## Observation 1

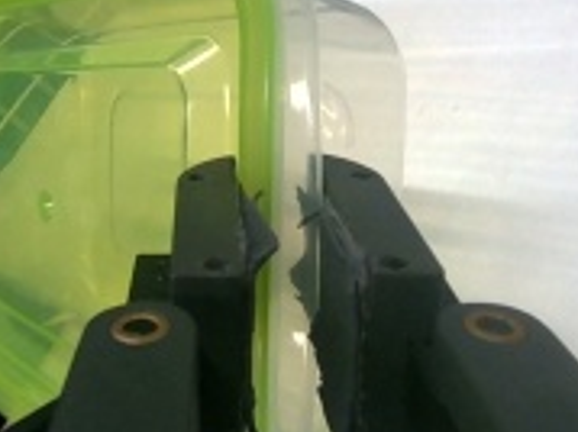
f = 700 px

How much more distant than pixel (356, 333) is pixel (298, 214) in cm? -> 2.3 cm.
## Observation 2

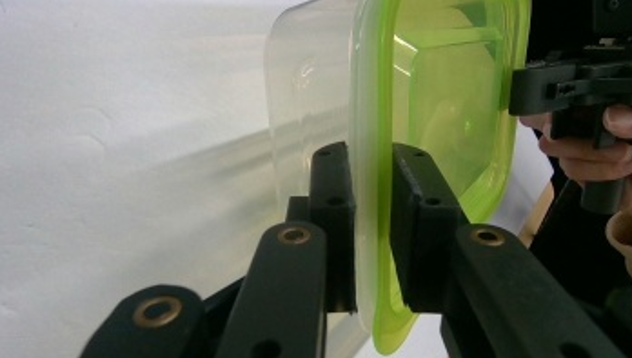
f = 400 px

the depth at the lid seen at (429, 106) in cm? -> 18.4 cm.
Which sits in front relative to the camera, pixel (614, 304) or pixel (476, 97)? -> Pixel (614, 304).
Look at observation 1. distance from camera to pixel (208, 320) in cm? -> 7.4 cm.
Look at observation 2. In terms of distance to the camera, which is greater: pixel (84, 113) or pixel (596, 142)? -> Pixel (596, 142).
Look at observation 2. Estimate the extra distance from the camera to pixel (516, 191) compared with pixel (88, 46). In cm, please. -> 23.1 cm.
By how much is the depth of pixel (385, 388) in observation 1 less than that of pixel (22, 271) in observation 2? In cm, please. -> 3.2 cm.
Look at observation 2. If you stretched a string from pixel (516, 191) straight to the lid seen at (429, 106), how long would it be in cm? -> 25.1 cm.
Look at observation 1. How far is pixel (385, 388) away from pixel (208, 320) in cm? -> 2.1 cm.
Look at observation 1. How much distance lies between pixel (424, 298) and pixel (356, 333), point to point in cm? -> 0.8 cm.
